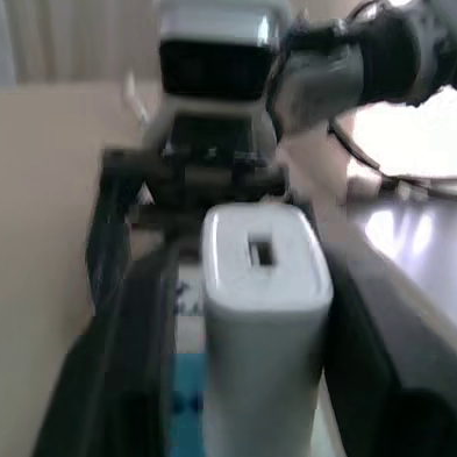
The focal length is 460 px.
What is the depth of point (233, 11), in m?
0.146
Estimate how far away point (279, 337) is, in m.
0.079
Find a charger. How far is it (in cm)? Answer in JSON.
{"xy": [266, 294], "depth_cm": 8.0}
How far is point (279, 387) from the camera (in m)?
0.083
